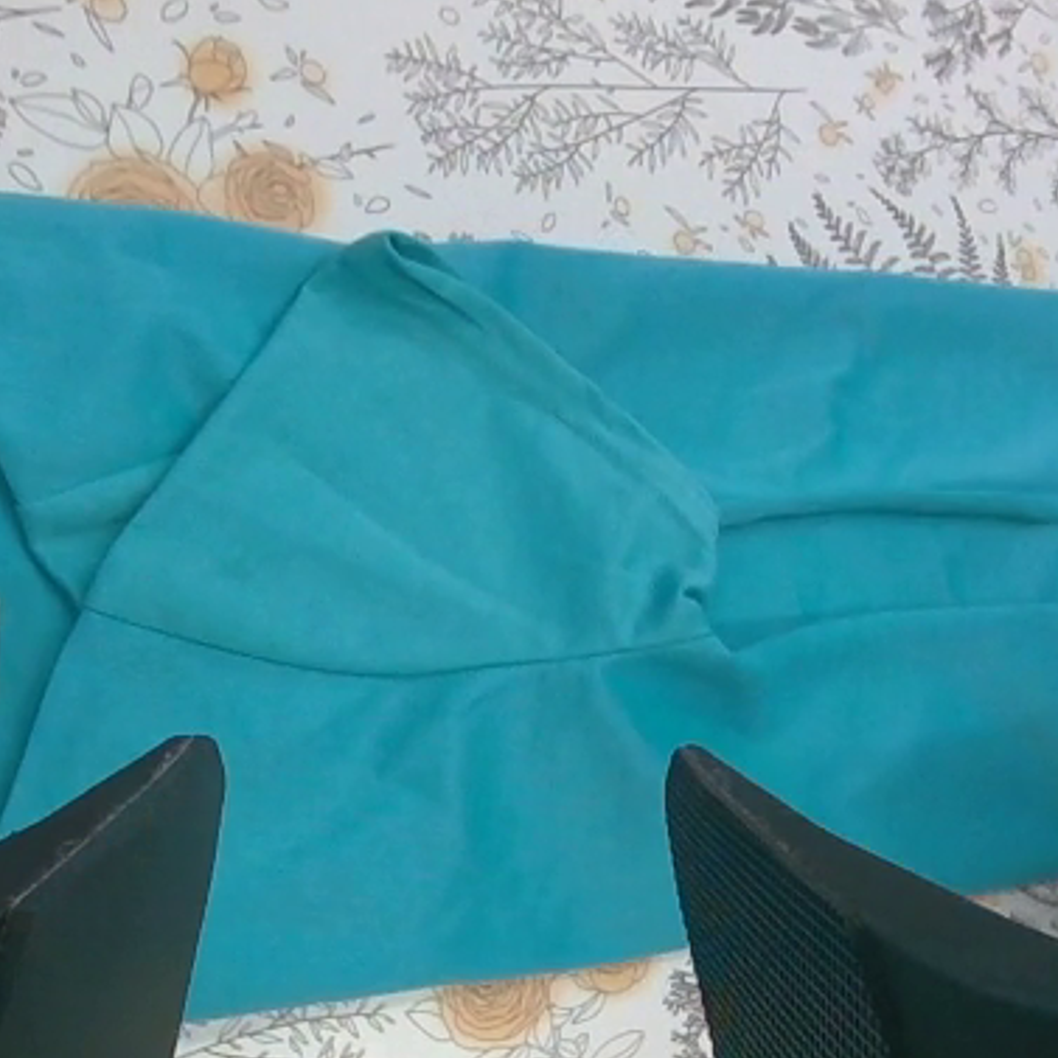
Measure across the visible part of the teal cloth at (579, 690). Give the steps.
True span: about 22.4 cm
Edge pixels: (554, 965), (619, 255)
Apparent span = sqrt((619 - 554)^2 + (965 - 255)^2) = 713 px
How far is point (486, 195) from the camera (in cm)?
35.1
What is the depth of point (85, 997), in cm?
9.8
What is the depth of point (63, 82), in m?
0.301
